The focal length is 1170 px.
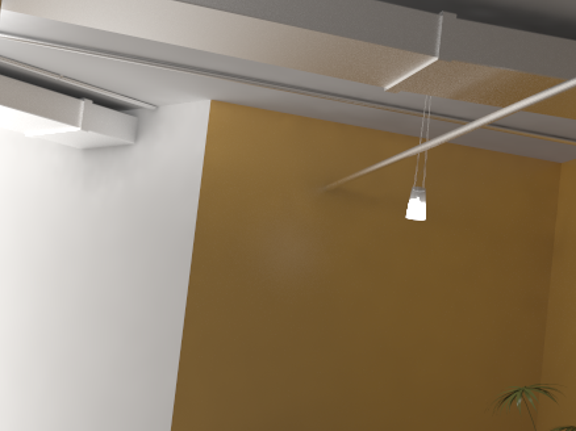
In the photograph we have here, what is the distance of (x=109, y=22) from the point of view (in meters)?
8.19

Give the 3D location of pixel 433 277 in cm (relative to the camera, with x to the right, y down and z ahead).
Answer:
(157, 67, 1252)

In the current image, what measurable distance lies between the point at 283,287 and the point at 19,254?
3750 mm

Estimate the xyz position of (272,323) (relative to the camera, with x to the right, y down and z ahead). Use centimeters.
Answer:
(-16, 112, 1198)

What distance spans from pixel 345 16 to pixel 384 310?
5108 mm

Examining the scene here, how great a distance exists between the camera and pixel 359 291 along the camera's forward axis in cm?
1227

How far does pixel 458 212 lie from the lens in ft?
41.6

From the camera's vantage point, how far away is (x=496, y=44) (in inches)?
319

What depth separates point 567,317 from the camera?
12.4 meters

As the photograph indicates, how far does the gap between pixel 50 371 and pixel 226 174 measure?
3215 mm

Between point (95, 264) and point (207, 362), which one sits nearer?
point (207, 362)

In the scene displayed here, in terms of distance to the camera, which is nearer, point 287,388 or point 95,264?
point 287,388

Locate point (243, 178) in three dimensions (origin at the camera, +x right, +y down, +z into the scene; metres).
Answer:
(-0.45, -0.38, 12.06)

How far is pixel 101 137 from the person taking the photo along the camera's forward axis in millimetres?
12652

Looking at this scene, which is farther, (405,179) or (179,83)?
(405,179)

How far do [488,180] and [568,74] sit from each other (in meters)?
4.63

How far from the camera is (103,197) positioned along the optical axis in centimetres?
1304

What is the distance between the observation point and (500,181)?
12.9 meters

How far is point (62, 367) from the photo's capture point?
1302cm

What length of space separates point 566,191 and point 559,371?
2.01 m

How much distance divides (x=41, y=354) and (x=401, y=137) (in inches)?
188
